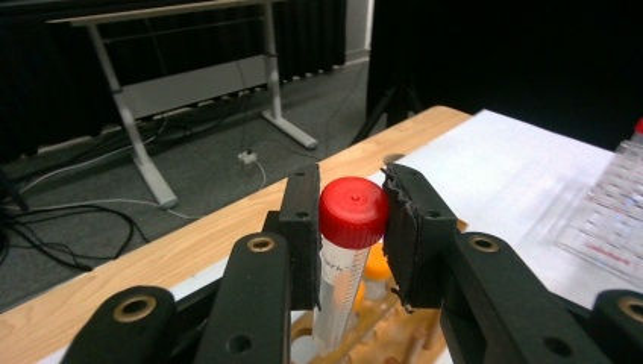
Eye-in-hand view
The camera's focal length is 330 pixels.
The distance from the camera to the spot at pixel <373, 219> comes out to 9 cm.
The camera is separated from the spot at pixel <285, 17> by 218 cm.
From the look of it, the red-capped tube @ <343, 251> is 9 cm from the camera.
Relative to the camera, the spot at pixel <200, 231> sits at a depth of 42 cm.
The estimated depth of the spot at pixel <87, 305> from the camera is 33 cm.
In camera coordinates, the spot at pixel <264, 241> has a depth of 7 cm.
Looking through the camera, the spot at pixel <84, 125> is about 179 cm away.
